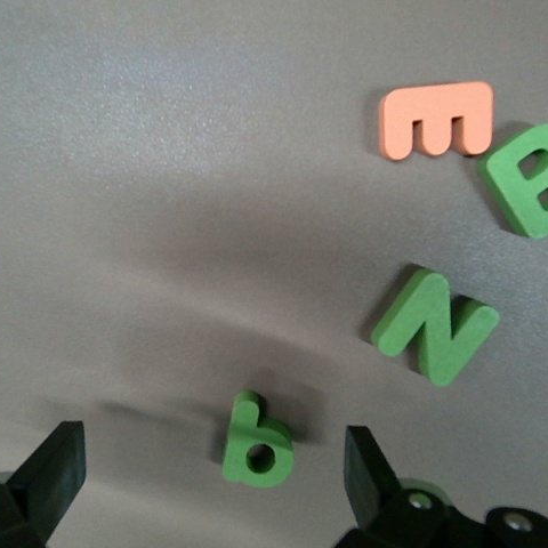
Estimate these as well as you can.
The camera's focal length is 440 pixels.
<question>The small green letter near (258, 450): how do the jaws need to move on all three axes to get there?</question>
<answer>You'd move 1.6cm right, 0.1cm down and 0.2cm back.</answer>
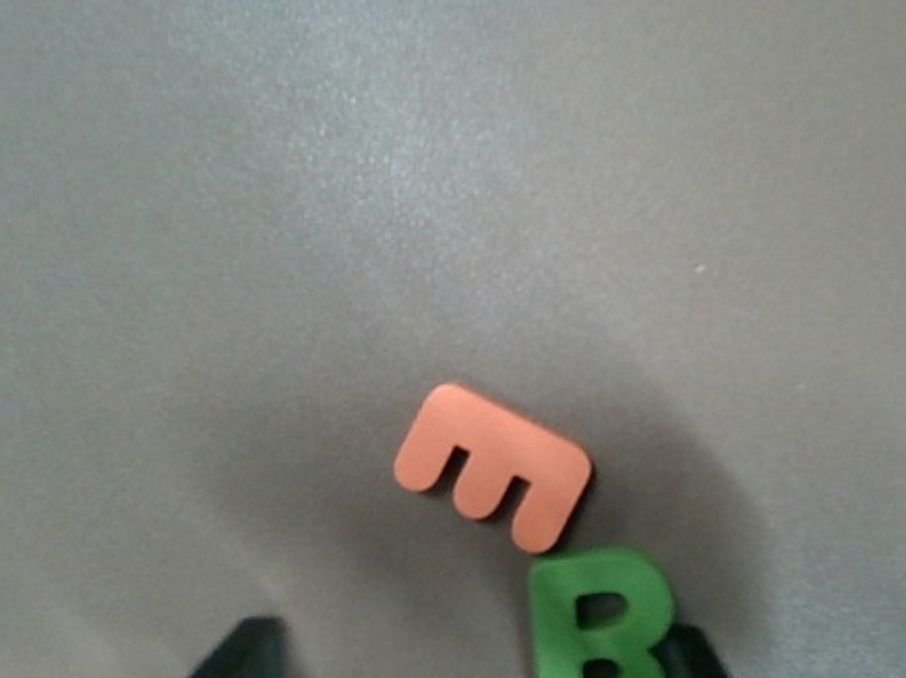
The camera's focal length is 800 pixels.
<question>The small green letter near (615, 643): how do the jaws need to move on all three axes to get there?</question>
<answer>You'd move 2.7cm right, 1.5cm up and 2.1cm back.</answer>
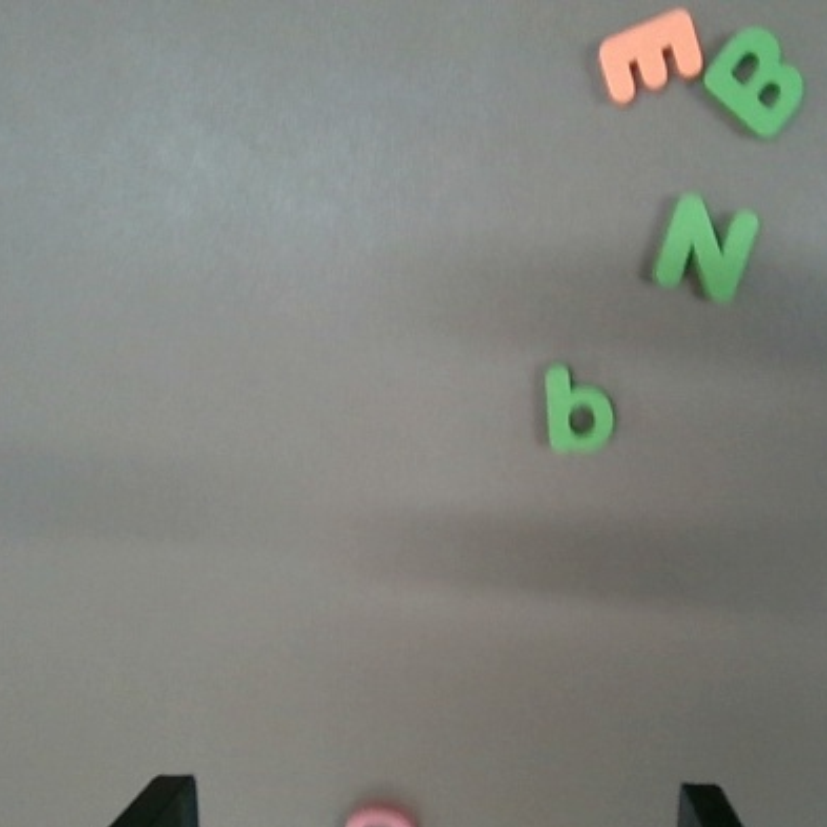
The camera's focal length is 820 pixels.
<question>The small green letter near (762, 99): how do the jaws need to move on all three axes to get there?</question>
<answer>You'd move 10.3cm right, 19.4cm up and 13.1cm forward.</answer>
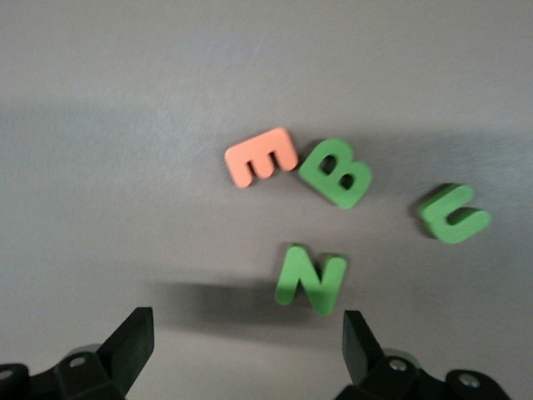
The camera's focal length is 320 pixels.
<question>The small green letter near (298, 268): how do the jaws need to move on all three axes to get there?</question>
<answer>You'd move 2.5cm right, 3.0cm up and 0.1cm back.</answer>
